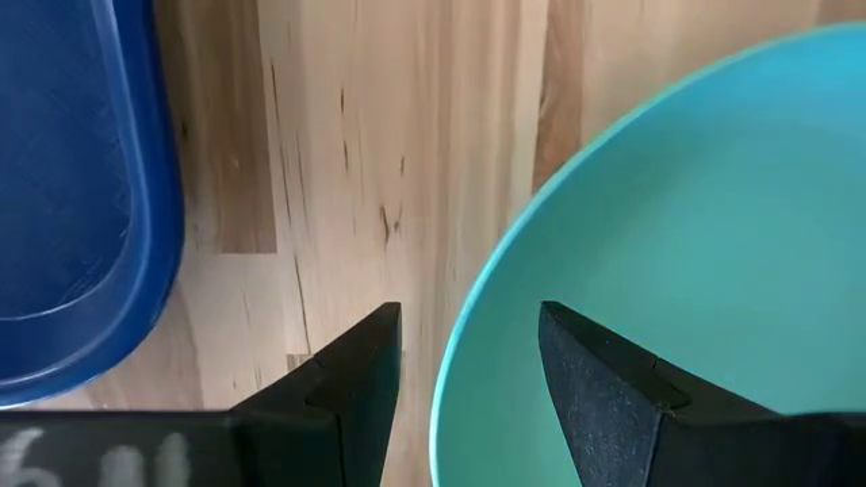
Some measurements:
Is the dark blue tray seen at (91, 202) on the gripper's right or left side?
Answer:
Left.
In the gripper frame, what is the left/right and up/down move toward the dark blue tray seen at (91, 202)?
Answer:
Left 11.9 centimeters, up 2.2 centimeters.
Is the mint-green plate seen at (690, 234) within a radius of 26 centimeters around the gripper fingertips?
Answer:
Yes.
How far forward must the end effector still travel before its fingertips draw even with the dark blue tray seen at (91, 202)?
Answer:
3.6 centimeters.
